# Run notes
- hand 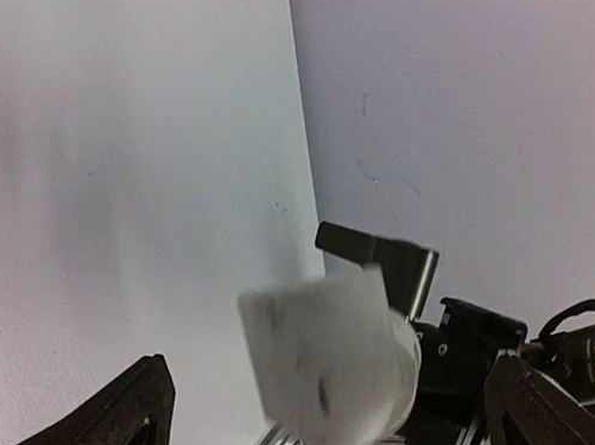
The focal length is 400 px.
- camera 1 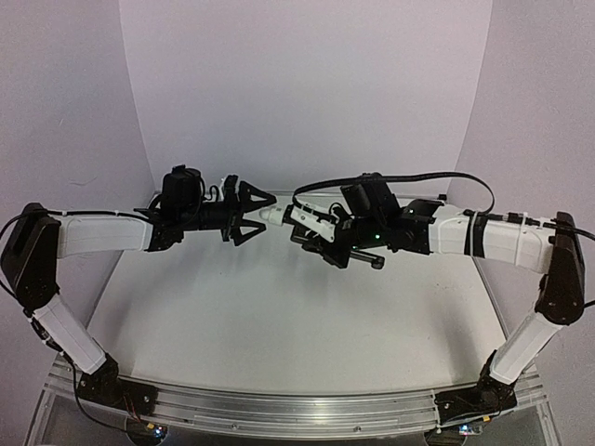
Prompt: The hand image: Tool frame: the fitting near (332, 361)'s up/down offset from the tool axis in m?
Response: Measured in the wrist cam image, the fitting near (332, 361)'s vertical distance from the end effector's aim line is 0.002 metres up.

